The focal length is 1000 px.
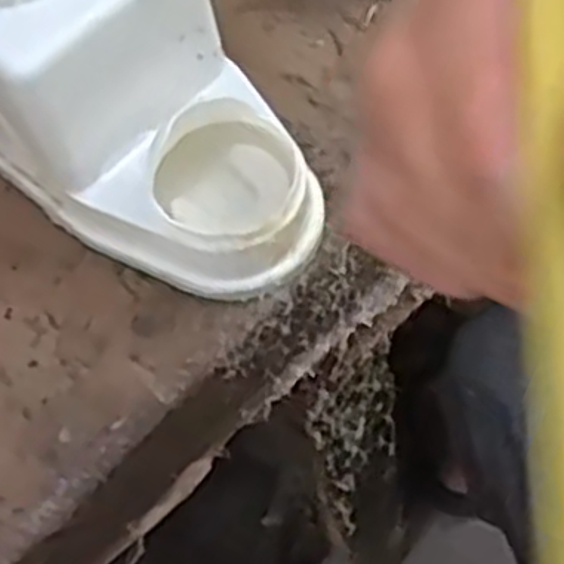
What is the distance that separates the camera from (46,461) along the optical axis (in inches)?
17.13

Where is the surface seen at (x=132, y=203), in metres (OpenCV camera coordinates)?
(-0.066, -0.035, 0.449)

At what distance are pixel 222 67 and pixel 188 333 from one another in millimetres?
128

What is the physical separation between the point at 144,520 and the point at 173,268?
124 millimetres

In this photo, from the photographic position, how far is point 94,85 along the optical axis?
0.43m

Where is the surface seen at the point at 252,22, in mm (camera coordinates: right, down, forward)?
(-15, -139, 540)

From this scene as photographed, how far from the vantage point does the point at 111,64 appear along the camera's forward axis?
1.405 feet

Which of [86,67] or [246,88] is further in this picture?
[246,88]

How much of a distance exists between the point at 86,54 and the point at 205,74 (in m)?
0.07

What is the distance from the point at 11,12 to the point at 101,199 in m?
0.09

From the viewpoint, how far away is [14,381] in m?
0.46

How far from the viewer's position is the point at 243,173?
473 mm

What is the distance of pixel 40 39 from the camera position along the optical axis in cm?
40.7

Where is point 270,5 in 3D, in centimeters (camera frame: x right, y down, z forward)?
(-0.6, -15.0, 54.6)

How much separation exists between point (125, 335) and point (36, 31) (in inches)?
5.37

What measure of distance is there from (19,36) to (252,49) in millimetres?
155

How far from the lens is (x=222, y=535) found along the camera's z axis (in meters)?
1.02

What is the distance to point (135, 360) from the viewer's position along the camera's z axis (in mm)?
452

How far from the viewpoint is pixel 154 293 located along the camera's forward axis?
0.47 meters
